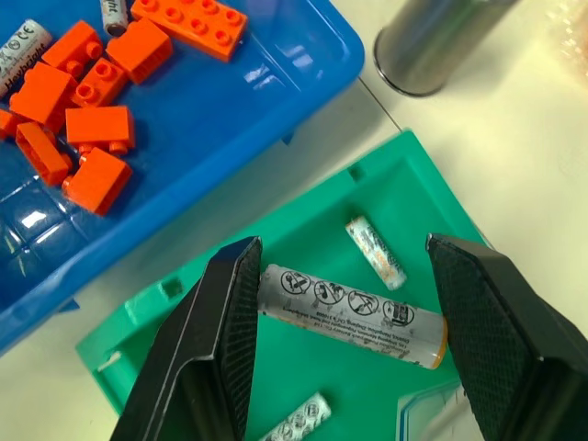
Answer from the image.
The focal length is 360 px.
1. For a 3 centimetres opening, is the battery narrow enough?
Yes
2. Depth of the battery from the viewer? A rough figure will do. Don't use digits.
Ten centimetres
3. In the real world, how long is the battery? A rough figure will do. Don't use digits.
Five centimetres
